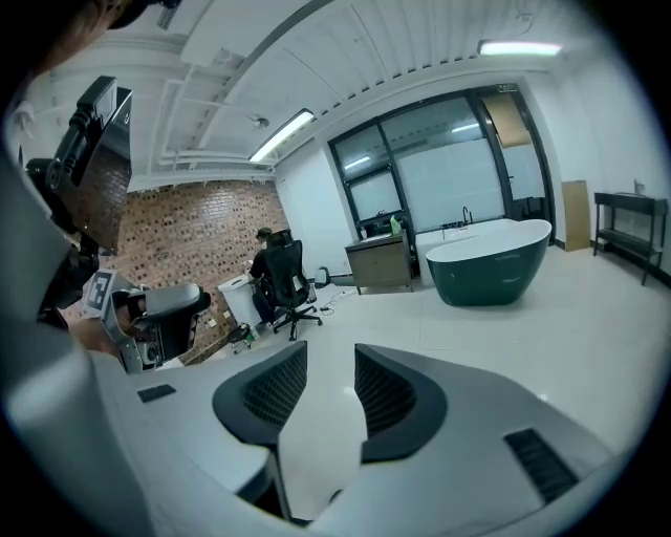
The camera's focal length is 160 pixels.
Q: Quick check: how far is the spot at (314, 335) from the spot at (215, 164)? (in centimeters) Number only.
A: 296.0
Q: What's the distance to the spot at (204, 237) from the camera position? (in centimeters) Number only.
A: 188.3
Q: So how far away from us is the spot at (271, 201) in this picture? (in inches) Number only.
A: 116.0
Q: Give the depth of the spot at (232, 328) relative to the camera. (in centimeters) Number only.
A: 205.8
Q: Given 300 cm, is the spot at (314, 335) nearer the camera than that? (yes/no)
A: yes
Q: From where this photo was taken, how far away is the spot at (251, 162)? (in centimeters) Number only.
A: 226.5
